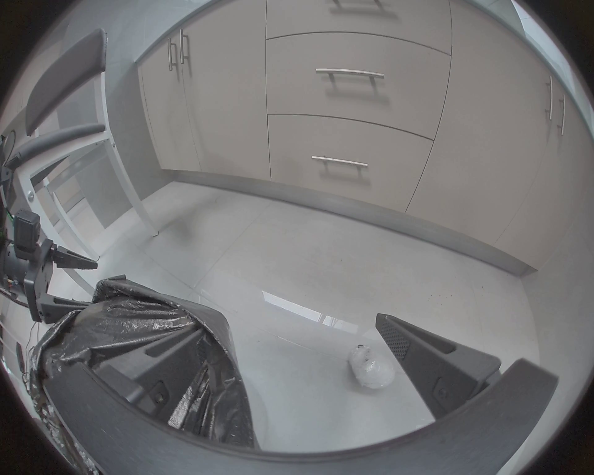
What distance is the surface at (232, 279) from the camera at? 39.3 cm.
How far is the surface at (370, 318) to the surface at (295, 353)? 18.4 cm.
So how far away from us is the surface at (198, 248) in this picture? 46.8 cm.
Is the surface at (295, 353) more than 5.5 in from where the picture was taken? Yes.
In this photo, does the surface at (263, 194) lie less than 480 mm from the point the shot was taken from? No.
